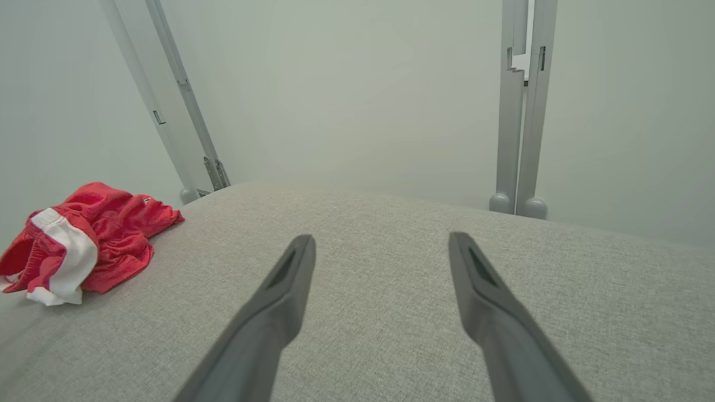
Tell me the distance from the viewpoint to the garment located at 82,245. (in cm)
32.5
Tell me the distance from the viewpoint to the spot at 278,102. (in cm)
93.4
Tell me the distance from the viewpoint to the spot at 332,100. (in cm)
81.6
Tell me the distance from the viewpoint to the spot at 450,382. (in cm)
19.4
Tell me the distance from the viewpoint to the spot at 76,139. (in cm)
76.7
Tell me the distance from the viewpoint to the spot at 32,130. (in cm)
70.5
